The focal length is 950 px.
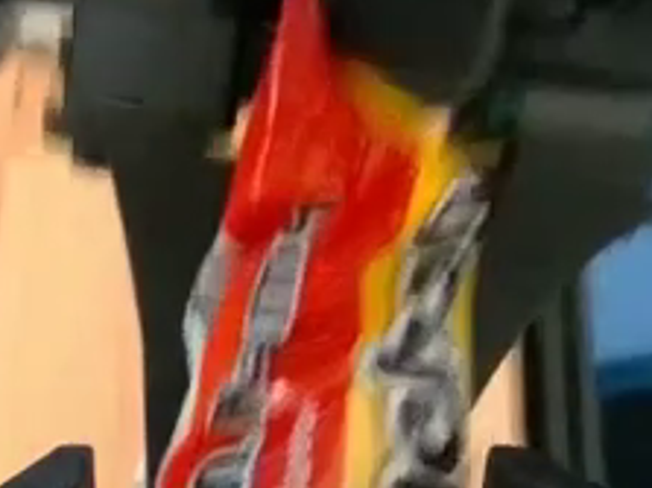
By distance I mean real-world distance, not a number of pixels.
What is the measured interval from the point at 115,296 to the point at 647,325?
112.0 centimetres

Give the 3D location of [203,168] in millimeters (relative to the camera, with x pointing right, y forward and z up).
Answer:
(-18, 138, 11)

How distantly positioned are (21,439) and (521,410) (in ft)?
0.580

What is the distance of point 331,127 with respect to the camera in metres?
0.117

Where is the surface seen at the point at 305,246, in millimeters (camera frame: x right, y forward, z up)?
(-3, 114, 0)

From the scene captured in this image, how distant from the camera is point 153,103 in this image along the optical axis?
0.444ft

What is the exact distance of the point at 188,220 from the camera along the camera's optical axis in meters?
0.139

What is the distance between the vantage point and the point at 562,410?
1.140ft

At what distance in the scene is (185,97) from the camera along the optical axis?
135 mm

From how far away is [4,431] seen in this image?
0.291 metres

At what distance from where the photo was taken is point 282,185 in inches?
4.51

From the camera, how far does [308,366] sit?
4.27 inches

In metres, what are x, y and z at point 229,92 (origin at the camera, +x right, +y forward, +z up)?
(-0.014, 0.137, 0.022)

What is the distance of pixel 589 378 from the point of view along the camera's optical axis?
355mm

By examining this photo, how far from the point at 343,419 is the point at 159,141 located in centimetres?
5.3
